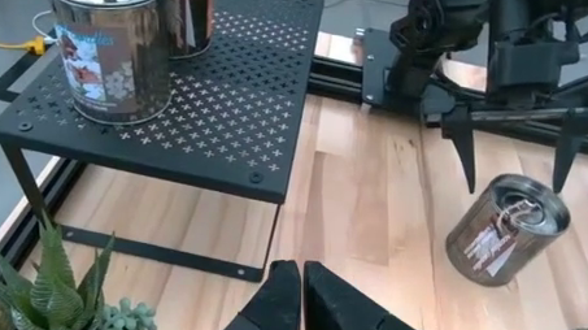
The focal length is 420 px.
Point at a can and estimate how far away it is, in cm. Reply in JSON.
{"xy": [515, 218], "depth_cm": 36.4}
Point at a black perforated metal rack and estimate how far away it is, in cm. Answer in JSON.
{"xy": [216, 146], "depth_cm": 31.4}
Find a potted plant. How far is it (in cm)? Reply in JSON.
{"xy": [48, 322], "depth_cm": 25.9}
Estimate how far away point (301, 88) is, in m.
0.37
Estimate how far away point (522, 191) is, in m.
0.39
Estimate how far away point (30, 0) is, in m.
2.39
